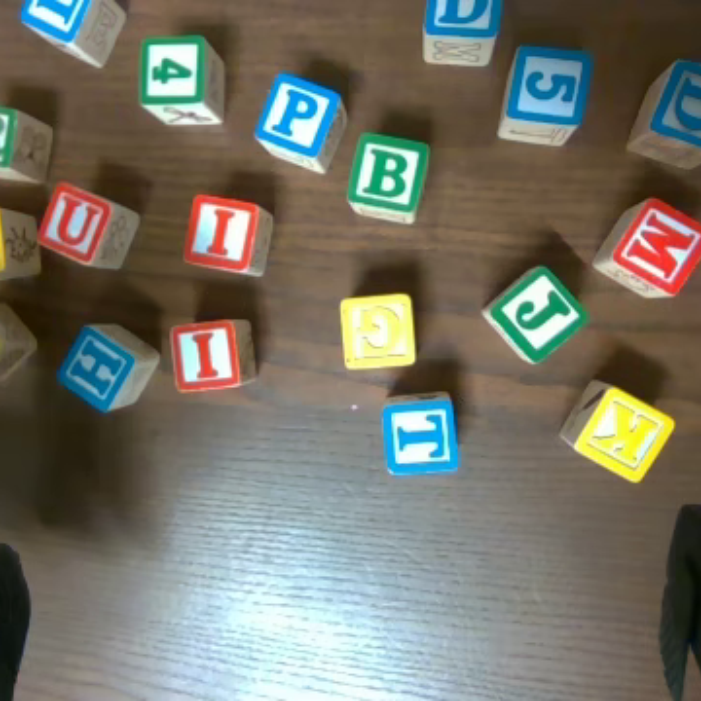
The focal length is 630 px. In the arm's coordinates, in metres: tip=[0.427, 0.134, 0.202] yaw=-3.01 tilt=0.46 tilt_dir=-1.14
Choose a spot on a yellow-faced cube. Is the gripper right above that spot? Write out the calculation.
Yellow-faced cube: at (378, 320)
Where the gripper would land: (389, 432)
Offset right in the image ≈ -0.005 m
Offset up in the image ≈ 0.048 m
Image right, in the arm's axes = (cos(yaw), sin(yaw)) = (cos(-3.01), sin(-3.01)) = (-0.991, -0.131)
Image up, in the arm's axes = (-sin(yaw), cos(yaw)) = (0.131, -0.991)
Move = offset right * image right + offset up * image up = -0.005 * (-0.991, -0.131) + 0.048 * (0.131, -0.991) = (0.011, -0.047) m
Target = tip + move = (0.427, 0.134) + (0.011, -0.047) = (0.438, 0.087) m
Distance to move = sqrt(0.011^2 + (-0.047)^2) = 0.048 m
Lined up (within 0.02 m)? 0.048 >= 0.02, so no
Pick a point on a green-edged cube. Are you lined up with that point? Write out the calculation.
Green-edged cube: at (534, 312)
Where the gripper would land: (389, 432)
Offset right in the image ≈ 0.059 m
Offset up in the image ≈ 0.051 m
Image right, in the arm's axes = (cos(yaw), sin(yaw)) = (cos(-3.01), sin(-3.01)) = (-0.991, -0.131)
Image up, in the arm's axes = (-sin(yaw), cos(yaw)) = (0.131, -0.991)
Move = offset right * image right + offset up * image up = 0.059 * (-0.991, -0.131) + 0.051 * (0.131, -0.991) = (-0.052, -0.058) m
Target = tip + move = (0.427, 0.134) + (-0.052, -0.058) = (0.375, 0.076) m
Distance to move = sqrt((-0.052)^2 + (-0.058)^2) = 0.078 m
Lined up (within 0.02 m)? 0.078 >= 0.02, so no
